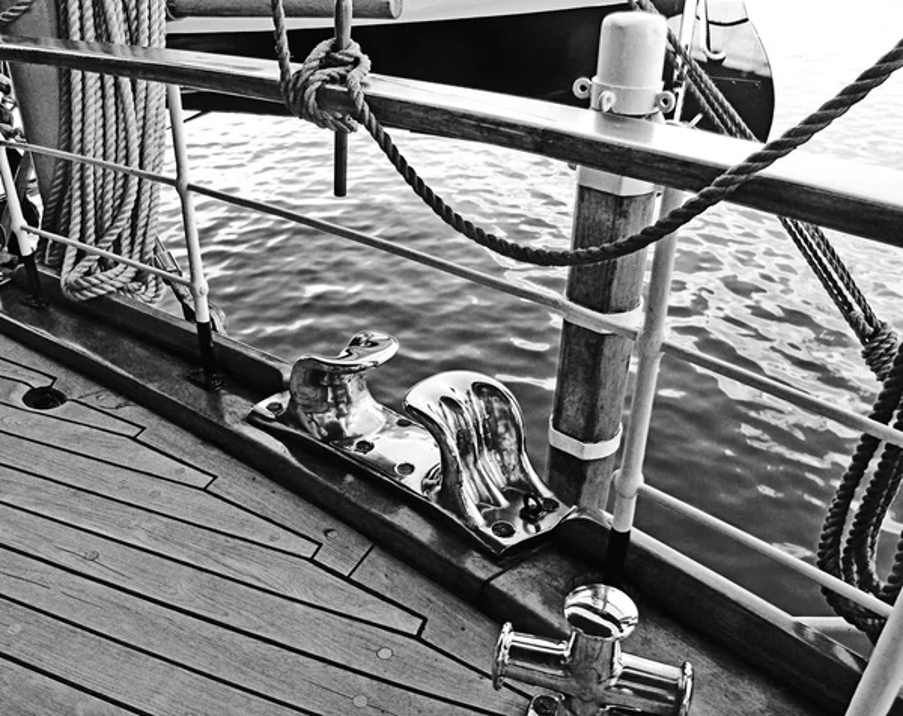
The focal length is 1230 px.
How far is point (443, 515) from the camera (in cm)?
170.6
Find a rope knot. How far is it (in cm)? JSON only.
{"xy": [327, 74], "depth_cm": 150.2}
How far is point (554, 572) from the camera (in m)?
1.64
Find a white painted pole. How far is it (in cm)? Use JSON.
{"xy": [646, 372], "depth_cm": 145.2}
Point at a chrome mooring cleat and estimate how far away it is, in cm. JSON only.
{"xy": [423, 442], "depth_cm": 186.8}
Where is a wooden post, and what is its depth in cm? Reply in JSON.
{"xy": [611, 279], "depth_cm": 176.2}
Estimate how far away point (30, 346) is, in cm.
222.2
